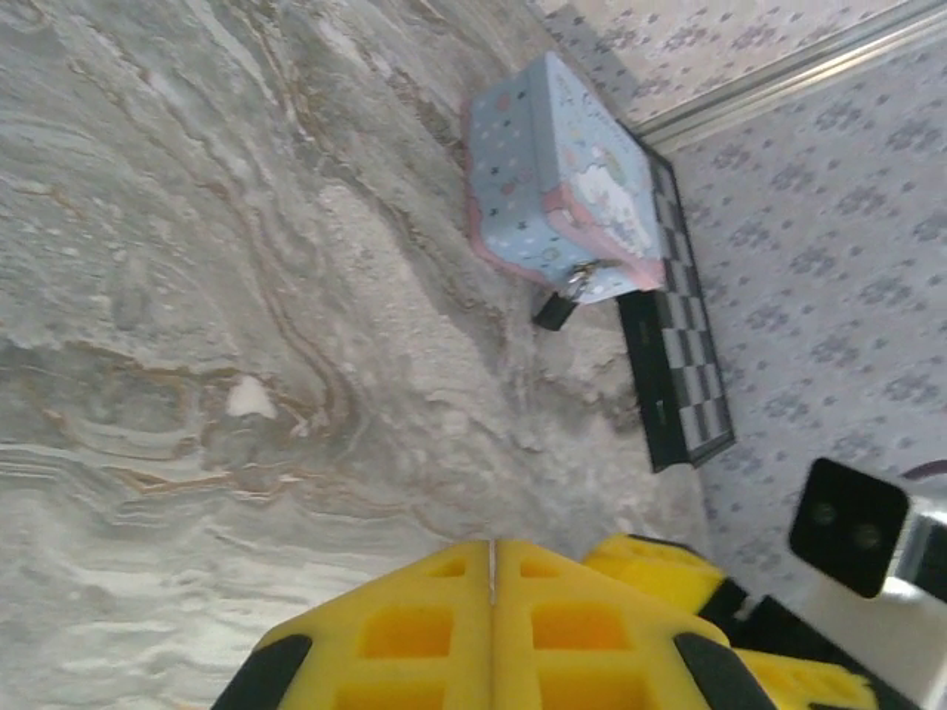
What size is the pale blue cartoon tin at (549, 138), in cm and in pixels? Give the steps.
Actual size ≈ 14.4 cm
Edges: (536, 60), (571, 271)
Apparent size = √((571 − 536)² + (271 − 60)²) = 214 px
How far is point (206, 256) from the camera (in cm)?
23.7
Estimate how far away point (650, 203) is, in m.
0.496
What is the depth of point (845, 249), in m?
0.700
